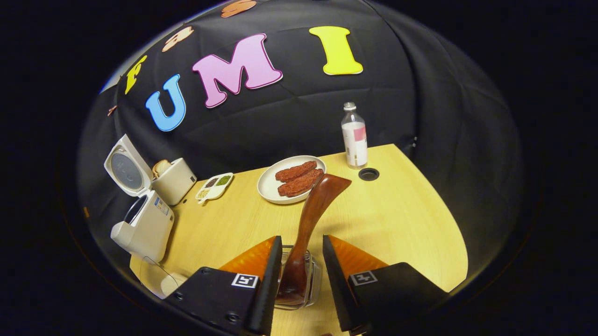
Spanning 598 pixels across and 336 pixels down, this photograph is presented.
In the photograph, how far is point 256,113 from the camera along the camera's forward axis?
1.719ft

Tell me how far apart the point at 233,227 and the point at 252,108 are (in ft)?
1.55

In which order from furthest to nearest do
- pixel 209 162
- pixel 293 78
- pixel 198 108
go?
pixel 209 162, pixel 198 108, pixel 293 78

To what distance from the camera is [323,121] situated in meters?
0.54

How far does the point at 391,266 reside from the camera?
0.06m

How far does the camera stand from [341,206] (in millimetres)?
294

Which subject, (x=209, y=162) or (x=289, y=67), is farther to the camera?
(x=209, y=162)

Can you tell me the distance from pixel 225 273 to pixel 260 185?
364 millimetres

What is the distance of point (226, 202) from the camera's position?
1.392 ft

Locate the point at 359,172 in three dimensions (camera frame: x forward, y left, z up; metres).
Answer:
(0.362, -0.153, -0.003)

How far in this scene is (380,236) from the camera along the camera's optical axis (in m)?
0.20

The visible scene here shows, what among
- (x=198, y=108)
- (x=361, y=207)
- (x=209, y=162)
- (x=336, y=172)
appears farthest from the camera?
(x=209, y=162)

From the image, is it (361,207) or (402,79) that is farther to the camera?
(402,79)

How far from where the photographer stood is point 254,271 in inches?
2.96

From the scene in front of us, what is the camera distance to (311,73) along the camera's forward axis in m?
0.43

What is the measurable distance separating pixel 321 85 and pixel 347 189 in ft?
1.39

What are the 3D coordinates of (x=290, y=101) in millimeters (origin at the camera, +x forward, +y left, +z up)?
(497, 35, 294)

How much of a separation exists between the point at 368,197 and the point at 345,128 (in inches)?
7.34

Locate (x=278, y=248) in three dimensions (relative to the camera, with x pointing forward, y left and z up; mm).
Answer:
(114, 19, -76)

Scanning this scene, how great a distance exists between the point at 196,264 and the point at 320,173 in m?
0.43

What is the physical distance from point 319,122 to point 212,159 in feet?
1.79

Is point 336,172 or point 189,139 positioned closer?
point 336,172

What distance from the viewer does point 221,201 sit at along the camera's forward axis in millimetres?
433
